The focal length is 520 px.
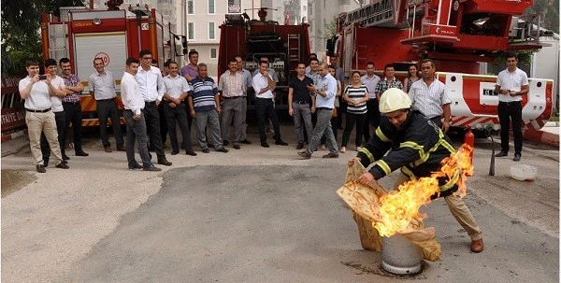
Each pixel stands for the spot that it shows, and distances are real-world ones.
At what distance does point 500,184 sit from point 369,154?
342 cm

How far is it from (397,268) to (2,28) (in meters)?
11.8

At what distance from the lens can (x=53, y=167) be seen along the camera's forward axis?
8203 mm

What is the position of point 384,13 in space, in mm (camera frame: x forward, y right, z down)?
(11891, 2363, -2903)

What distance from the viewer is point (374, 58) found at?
1272 centimetres

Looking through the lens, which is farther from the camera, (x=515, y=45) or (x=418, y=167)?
(x=515, y=45)

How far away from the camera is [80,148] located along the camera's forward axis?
9289 millimetres

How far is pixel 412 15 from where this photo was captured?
10070 mm

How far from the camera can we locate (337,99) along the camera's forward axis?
33.4 feet

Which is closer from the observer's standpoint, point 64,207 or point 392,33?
point 64,207

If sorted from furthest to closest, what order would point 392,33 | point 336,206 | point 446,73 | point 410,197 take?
point 392,33
point 446,73
point 336,206
point 410,197

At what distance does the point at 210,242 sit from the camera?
16.0ft

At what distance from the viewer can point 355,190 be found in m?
4.00

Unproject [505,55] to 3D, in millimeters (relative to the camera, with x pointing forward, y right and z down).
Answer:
(11836, 5073, -1941)

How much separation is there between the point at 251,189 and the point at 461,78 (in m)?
4.67

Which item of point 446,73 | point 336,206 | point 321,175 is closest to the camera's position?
point 336,206

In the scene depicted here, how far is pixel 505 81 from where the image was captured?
853 cm

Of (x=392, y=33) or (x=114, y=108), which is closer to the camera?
(x=114, y=108)

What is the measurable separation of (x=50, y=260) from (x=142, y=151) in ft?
11.6

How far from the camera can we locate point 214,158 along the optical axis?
29.6 feet

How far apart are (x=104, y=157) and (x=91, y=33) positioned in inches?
125

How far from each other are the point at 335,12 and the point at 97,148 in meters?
41.9

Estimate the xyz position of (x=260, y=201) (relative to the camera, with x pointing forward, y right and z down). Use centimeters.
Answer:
(627, -24, 72)
